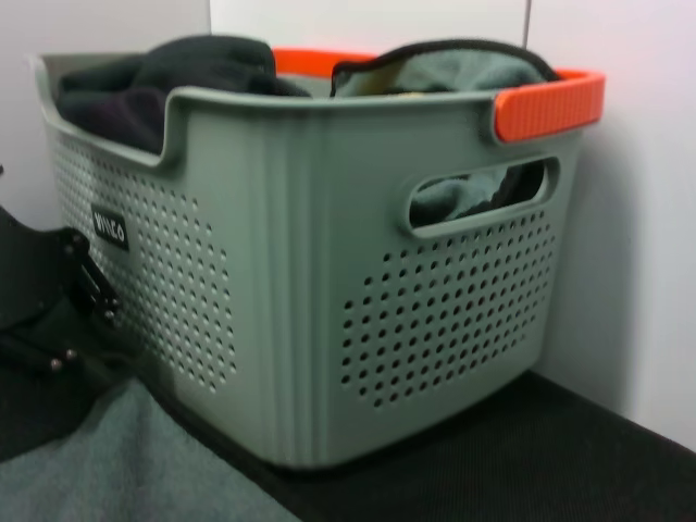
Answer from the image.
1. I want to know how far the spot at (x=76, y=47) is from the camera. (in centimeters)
65.9 cm
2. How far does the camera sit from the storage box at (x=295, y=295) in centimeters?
30.6 cm
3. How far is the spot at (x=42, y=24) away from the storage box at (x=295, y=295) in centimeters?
48.6 cm
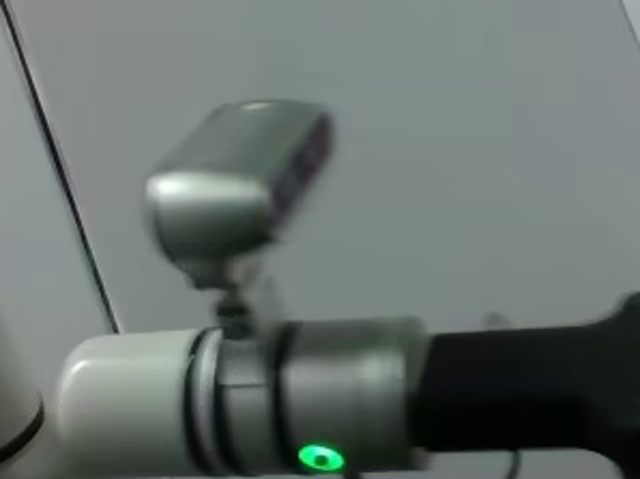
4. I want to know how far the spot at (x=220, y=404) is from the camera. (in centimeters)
45.5 cm
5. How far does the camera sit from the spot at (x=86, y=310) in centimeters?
78.8 cm
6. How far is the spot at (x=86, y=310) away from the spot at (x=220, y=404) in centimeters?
34.9 cm
